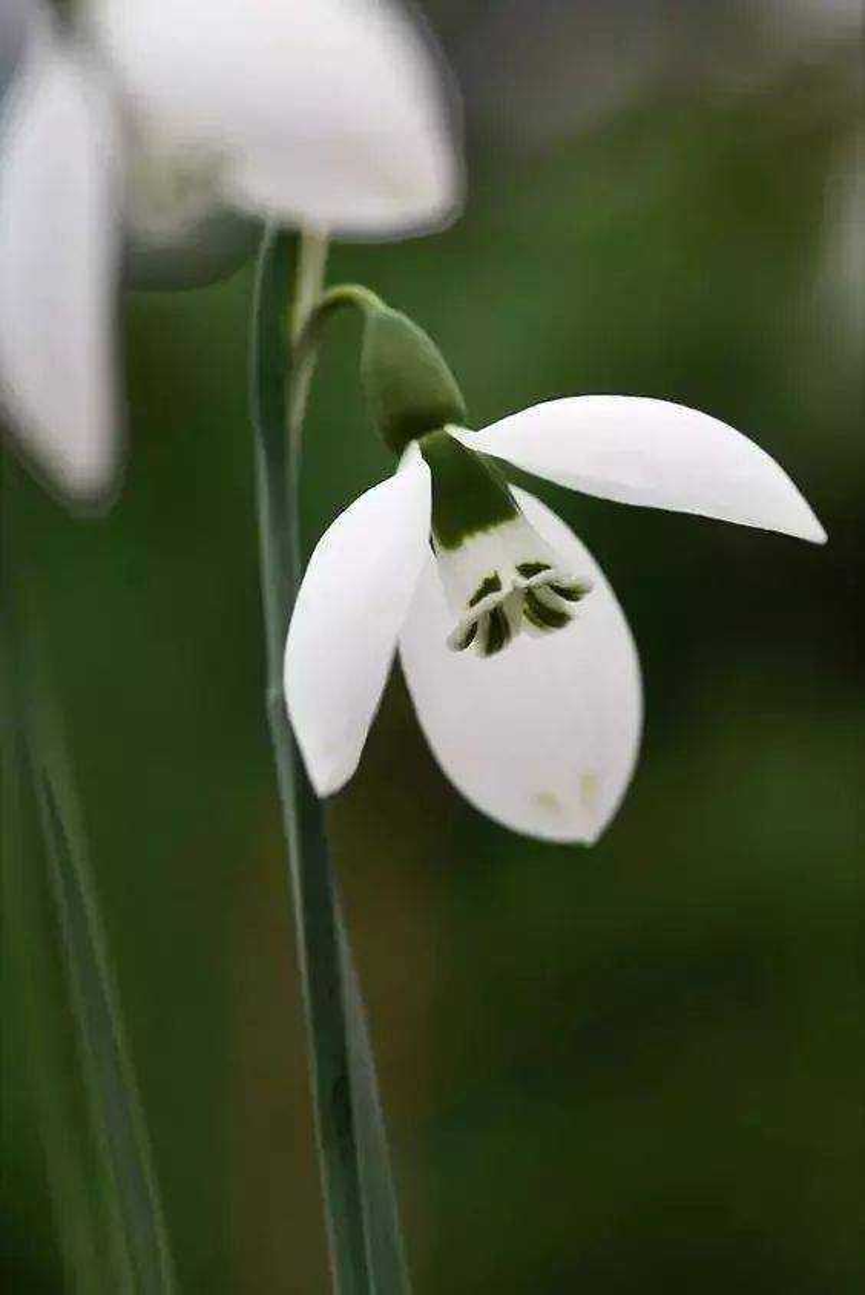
What length does the white petal at 652,460 have? Answer: 0.022 m
